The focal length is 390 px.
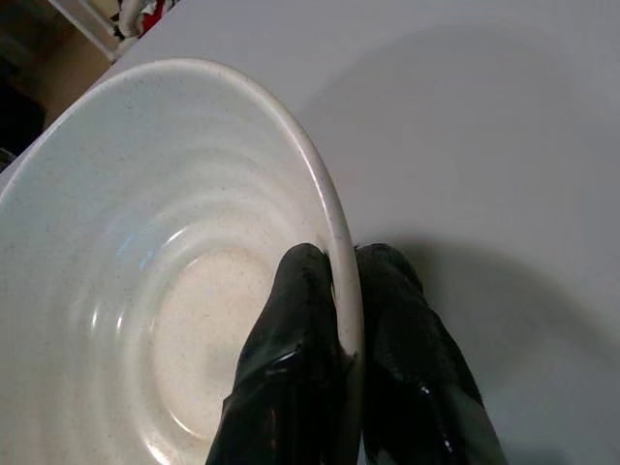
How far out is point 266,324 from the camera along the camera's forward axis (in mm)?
66

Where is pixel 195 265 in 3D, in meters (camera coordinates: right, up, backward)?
(-0.043, -0.014, -0.147)

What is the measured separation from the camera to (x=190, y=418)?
0.132 meters

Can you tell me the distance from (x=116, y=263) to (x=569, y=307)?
0.157 m

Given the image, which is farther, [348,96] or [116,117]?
[348,96]

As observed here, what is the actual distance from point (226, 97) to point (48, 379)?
12.9 centimetres

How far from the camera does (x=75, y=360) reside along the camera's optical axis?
0.497ft

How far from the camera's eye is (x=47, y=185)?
14.4cm

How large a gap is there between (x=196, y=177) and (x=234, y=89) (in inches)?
1.96

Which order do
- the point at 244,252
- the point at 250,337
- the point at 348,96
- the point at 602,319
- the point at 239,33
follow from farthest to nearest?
the point at 239,33 → the point at 348,96 → the point at 244,252 → the point at 602,319 → the point at 250,337

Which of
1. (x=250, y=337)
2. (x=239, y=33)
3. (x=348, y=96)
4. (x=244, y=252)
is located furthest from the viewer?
(x=239, y=33)

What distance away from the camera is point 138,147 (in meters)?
0.137

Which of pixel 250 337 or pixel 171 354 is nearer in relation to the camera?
pixel 250 337

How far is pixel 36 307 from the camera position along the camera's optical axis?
5.87 inches

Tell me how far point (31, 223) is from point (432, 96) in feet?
0.558

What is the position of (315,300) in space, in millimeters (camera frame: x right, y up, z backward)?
(1, -12, -68)

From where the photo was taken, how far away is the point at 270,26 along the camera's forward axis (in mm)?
271

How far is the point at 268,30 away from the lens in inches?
10.63

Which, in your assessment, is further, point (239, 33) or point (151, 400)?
point (239, 33)

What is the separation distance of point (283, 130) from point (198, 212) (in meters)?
0.074

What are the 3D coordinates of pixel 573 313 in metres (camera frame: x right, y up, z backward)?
(0.075, -0.024, -0.111)

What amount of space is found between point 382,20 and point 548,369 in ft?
0.603

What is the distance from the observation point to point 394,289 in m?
0.069
